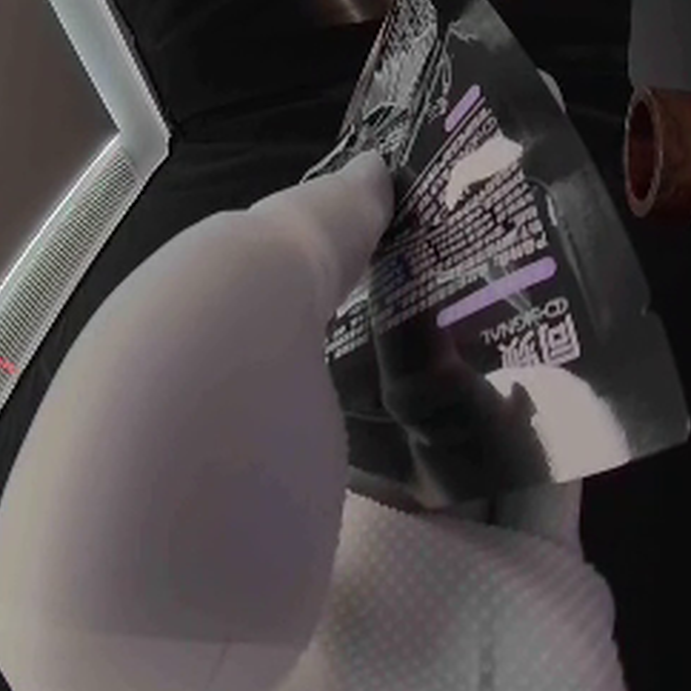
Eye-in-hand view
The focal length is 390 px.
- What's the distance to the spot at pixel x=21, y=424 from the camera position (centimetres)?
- Roughly 85.7 centimetres.
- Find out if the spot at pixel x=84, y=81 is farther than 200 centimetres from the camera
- no
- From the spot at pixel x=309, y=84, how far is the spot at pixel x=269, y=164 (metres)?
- I get 0.254 metres.
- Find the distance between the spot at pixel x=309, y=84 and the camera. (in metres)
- About 1.122 metres.
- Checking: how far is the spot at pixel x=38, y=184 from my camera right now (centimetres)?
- About 92.5 centimetres from the camera.
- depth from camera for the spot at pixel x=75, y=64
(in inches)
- Its depth is about 36.2 inches.
